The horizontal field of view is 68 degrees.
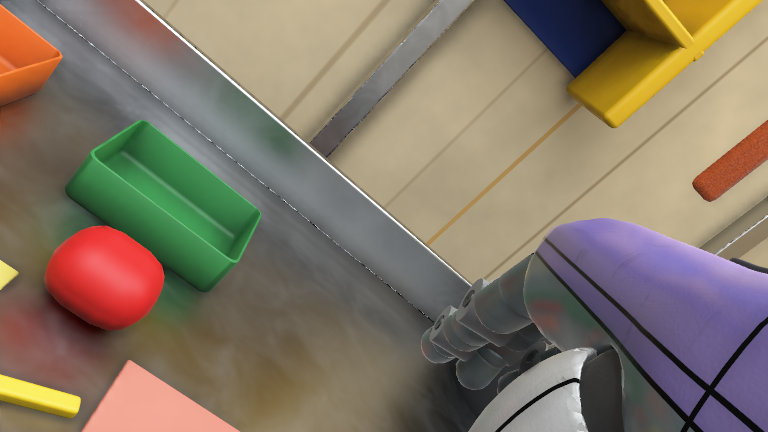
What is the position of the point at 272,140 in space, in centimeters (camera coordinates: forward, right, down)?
(77.4, -15.2, -10.3)

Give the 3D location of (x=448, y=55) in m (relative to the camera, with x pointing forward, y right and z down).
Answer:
(1.147, 0.130, -0.324)

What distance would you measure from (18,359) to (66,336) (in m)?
0.039

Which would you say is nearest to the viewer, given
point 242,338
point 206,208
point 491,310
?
point 491,310

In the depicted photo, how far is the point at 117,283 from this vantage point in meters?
0.403

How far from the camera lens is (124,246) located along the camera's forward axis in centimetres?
42.2

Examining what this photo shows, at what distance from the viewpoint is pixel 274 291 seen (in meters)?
0.637

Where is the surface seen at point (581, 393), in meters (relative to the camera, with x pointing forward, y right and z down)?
(0.085, 0.029, 0.026)

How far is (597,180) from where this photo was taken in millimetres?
1254

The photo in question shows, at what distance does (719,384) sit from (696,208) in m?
1.387

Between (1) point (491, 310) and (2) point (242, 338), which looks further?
(2) point (242, 338)

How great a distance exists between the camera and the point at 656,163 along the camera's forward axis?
1.236 metres

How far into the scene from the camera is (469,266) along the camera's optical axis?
134.8 centimetres

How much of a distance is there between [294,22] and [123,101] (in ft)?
1.701

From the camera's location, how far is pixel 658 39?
3.214 ft

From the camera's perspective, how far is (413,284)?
0.866 meters

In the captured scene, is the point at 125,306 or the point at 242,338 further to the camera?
the point at 242,338

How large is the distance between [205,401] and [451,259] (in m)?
0.937

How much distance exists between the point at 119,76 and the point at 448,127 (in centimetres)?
67.8

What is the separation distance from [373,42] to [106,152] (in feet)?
2.311

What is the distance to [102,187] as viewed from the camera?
0.497m

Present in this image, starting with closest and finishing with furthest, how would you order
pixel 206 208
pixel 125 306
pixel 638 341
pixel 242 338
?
1. pixel 638 341
2. pixel 125 306
3. pixel 242 338
4. pixel 206 208

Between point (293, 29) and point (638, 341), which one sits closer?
point (638, 341)
